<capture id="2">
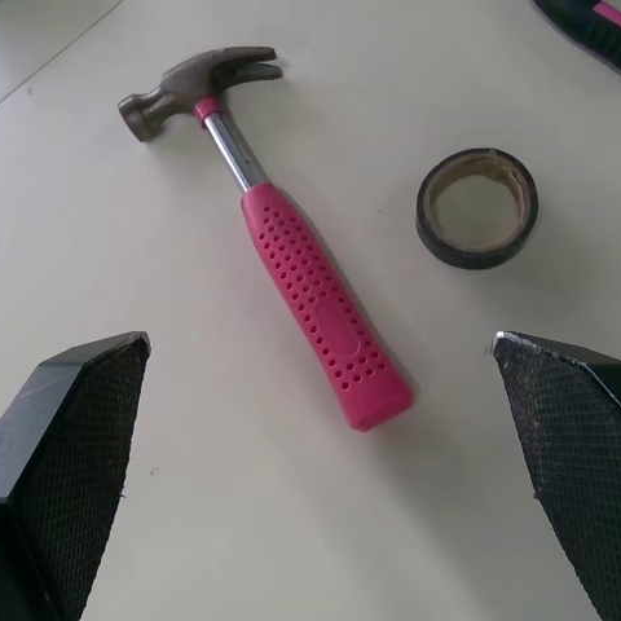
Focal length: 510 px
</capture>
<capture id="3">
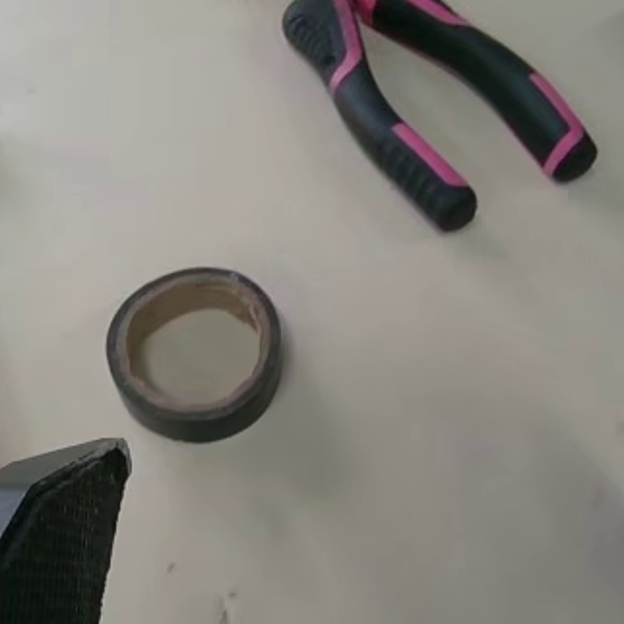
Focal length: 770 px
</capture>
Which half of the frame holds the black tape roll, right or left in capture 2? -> right
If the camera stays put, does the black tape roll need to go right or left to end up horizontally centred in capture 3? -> right
